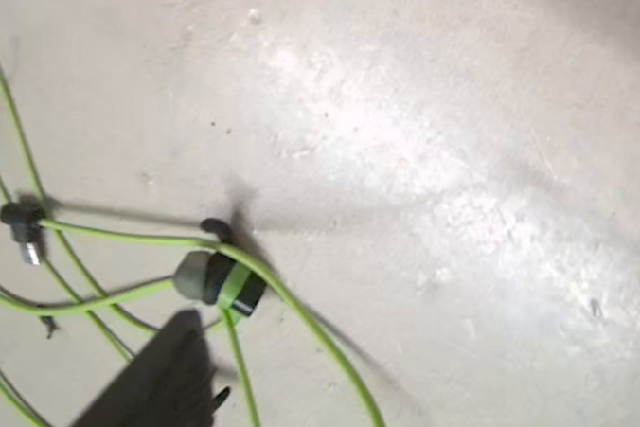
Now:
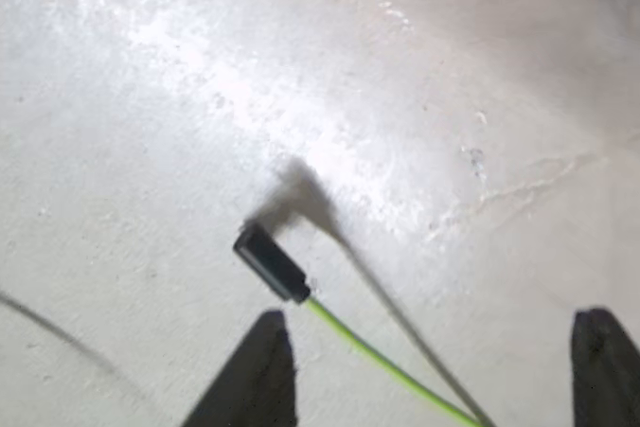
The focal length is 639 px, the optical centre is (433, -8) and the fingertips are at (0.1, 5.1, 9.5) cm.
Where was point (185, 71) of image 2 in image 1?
[473, 87]
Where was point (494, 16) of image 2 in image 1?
out of view
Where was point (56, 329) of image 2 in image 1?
[342, 336]
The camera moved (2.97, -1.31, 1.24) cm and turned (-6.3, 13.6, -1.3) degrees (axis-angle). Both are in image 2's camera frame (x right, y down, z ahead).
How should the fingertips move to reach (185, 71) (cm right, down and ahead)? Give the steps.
Same point in image 1: (473, 87)
Lens distortion: small
Without the rotation = (473, 87) rotated by (6.3, -13.6, 1.3) degrees = (319, 16)
Disparity in x = 319 − 185 = 134 px
Pixels from centre = 319 − 433 = -114 px
Depth = (focal length × move right − pixels from centre × move ahead) ÷ disparity = (639 × 2.97 − (-114) × 1.24) ÷ 134 = (1897.83 − (-141.36)) ÷ 134 = 2039.19 ÷ 134 = 15.2 cm
Right of the camera ≈ -5.9 cm
Down from the camera ≈ 1.7 cm
From the fingertips = (right, down, depth) − fingertips = (-5.9, 1.7, 15.2) − (0.1, 5.1, 9.5) = (-6.0, -3.4, 5.7) cm
If I closed now, would that point be between the fingertips? no
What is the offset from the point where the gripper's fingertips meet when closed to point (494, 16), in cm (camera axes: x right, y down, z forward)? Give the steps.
Same point in image 1: out of view, so can't triangulate
Depth ≈ 14.1 cm
Right of the camera = (x − centre x) × depth ÷ focal length = (494 − 433) × 14.1 ÷ 639 = 1.3 cm
Down from the camera = (y − centre y) × depth ÷ focal length = (16 − (-8)) × 14.1 ÷ 639 = 0.5 cm
From the fingertips = (right, down, depth) − fingertips = (1.3, 0.5, 14.1) − (0.1, 5.1, 9.5) = (1.2, -4.6, 4.6) cm
If I closed now, would that point be between the fingertips? no
